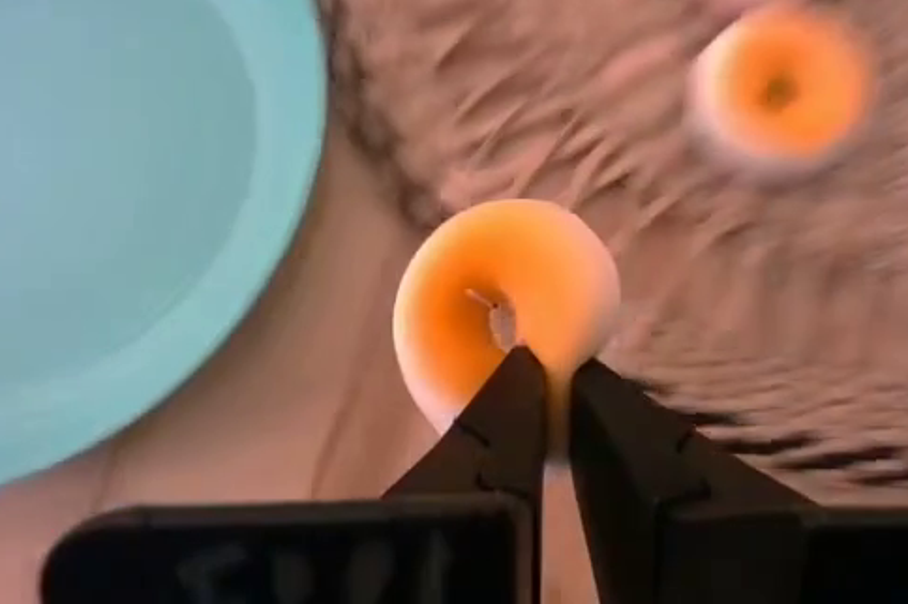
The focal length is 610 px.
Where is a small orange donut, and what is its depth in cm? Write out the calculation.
Position in the image: (783, 77)
Endpoints: (721, 32), (841, 151)
Apparent span = √((841 - 721)² + (151 - 32)²) = 169 px
Real span ≈ 4.7 cm
Depth = focal length · real span / apparent span = 610 · 4.7 / 169 = 17.0 cm
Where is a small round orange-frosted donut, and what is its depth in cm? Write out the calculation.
Position in the image: (514, 254)
Endpoints: (395, 299), (606, 337)
Apparent span = √((606 - 395)² + (337 - 299)²) = 214 px
Real span ≈ 4.0 cm
Depth = focal length · real span / apparent span = 610 · 4.0 / 214 = 11.4 cm
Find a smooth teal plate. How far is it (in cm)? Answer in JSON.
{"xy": [115, 66], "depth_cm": 18.4}
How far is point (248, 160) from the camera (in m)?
0.178
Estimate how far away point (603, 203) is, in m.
0.179
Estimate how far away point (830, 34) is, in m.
0.172
